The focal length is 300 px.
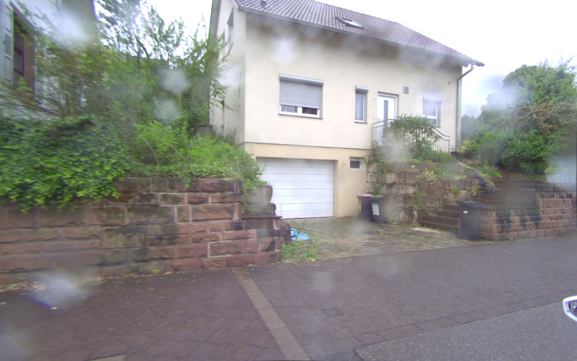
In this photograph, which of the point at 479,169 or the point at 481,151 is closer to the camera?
the point at 479,169

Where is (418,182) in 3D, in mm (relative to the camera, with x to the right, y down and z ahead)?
(4385, 6, 10131)

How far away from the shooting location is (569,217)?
347 inches

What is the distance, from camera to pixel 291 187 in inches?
429

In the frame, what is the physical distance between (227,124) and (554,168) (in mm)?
11587

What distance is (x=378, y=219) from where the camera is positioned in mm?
10113

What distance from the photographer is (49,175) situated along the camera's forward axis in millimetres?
3850

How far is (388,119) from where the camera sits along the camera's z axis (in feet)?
40.3

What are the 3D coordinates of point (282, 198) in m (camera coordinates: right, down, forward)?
(-0.31, 0.53, 10.75)

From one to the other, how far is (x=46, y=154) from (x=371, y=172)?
9.87m

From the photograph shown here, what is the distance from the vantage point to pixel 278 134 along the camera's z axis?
10.3m

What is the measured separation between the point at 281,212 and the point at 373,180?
12.2 ft

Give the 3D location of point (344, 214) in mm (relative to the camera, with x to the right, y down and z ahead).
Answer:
(2087, 1185, 11411)

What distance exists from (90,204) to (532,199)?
10336mm

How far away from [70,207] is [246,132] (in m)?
6.36

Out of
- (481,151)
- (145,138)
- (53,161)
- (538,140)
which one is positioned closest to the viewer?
(53,161)

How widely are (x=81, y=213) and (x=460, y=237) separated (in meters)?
8.04

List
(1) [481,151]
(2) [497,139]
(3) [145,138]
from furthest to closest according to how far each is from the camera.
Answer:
(1) [481,151] → (2) [497,139] → (3) [145,138]

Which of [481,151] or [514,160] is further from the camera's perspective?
[481,151]

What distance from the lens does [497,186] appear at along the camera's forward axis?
10.4 m

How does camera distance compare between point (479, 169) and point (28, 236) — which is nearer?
point (28, 236)

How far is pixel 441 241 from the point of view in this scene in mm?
7341

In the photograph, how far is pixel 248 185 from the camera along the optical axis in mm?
5927
